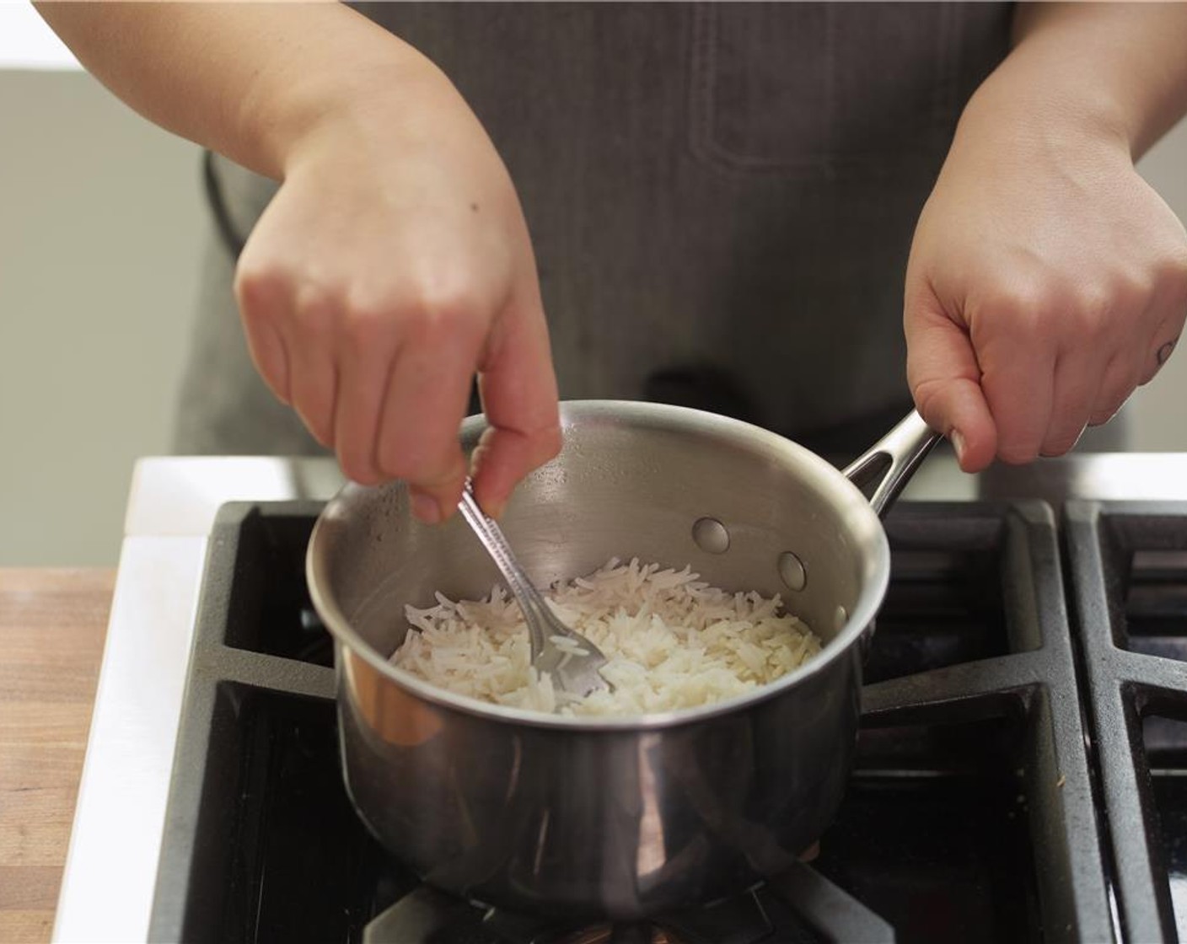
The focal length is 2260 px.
**Do you think the silver fork or the stainless steel saucepan is closer to the camera?**
the stainless steel saucepan

**How far does the camera sit from the spot at (346,65)?**
716 mm

**Please determine how far apart the silver fork seen at (539,614) and the stainless steel saucepan seen at (635,767) are.**
113 mm

